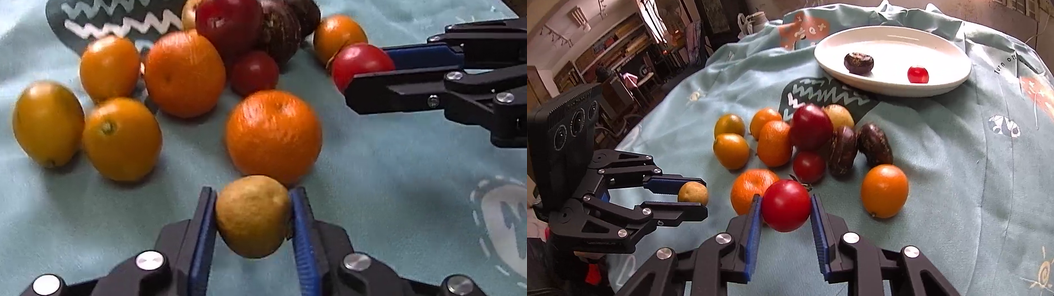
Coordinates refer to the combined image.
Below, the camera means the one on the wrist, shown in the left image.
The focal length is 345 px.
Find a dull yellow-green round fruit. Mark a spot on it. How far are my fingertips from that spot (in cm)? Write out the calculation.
Where the fingertips would meet: at (250, 198), depth ≈ 13.1 cm
Dull yellow-green round fruit: at (253, 224), depth ≈ 10.3 cm
Ahead = object depth - fingertip depth = 10.3 - 13.1 = -2.8 cm
Right of the fingertips ≈ 0.1 cm
Down from the fingertips ≈ 0.1 cm
Straight-line distance = √(ahead² + right² + down²) = √((-2.8)² + 0.1² + 0.1²) = 2.8 cm
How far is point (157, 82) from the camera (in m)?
0.17
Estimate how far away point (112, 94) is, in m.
0.17
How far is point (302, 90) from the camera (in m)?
0.22
